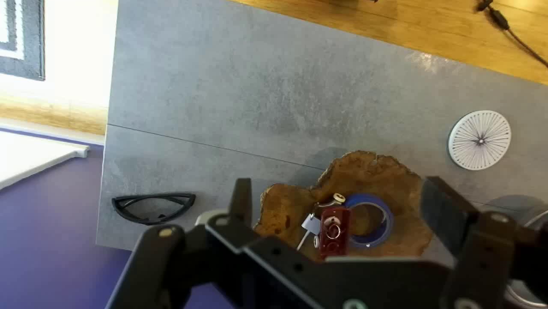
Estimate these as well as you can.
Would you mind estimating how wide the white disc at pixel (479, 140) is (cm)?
The estimated width of the white disc at pixel (479, 140) is 10.7 cm.
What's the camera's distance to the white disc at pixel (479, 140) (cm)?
The white disc at pixel (479, 140) lies at roughly 52.9 cm from the camera.
